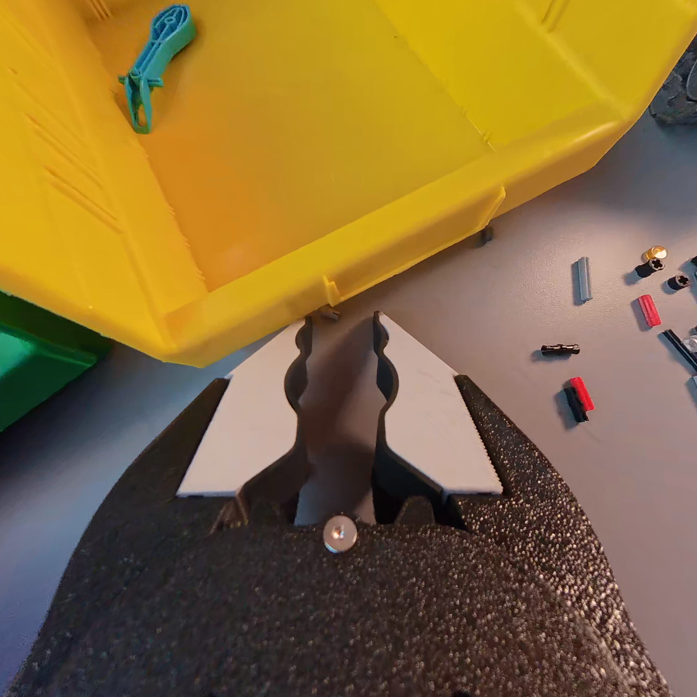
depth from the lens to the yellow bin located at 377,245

around 10.8 cm

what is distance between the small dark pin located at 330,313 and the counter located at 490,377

around 8.7 cm

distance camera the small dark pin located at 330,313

around 15.3 cm

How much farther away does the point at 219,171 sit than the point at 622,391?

around 3.5 cm

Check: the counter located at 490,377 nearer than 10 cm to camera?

no

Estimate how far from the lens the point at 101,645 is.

around 4.0 cm

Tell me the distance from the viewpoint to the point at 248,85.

around 19.0 cm

